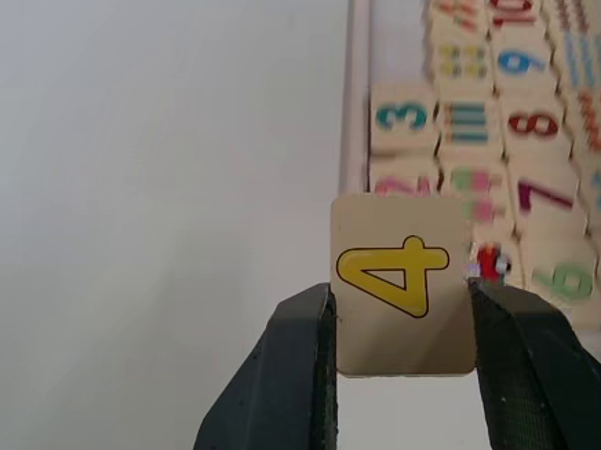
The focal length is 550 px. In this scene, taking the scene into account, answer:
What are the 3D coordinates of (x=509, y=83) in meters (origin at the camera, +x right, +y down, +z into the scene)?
(0.093, -0.063, 0.236)

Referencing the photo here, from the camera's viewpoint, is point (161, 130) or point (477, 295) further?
point (161, 130)

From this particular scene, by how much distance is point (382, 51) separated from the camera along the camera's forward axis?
0.255 meters

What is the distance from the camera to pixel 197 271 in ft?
0.676

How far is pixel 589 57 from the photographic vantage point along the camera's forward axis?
24.2cm

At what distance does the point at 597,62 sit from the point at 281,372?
0.240 metres

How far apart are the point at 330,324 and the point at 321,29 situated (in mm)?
211

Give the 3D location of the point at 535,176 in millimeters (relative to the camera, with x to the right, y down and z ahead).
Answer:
(94, -19, 210)

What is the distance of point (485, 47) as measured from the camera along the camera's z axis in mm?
248

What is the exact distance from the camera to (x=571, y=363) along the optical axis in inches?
2.59

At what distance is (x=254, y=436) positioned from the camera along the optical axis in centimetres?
6.1

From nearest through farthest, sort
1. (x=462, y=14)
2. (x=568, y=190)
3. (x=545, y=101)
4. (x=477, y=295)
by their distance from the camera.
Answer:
(x=477, y=295), (x=568, y=190), (x=545, y=101), (x=462, y=14)

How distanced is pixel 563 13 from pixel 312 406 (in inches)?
10.40

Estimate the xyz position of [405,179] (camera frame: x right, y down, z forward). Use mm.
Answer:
(42, -18, 213)

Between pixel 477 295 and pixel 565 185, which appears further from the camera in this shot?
pixel 565 185

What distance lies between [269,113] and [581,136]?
134 mm

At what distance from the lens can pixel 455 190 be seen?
8.25 inches

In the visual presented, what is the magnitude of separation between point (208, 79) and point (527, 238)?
157mm

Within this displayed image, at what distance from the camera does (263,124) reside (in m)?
0.240

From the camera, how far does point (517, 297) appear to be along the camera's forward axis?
8.4 centimetres

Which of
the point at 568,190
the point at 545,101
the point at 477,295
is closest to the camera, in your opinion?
the point at 477,295

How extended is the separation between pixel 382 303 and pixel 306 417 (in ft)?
0.125

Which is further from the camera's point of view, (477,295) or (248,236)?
(248,236)
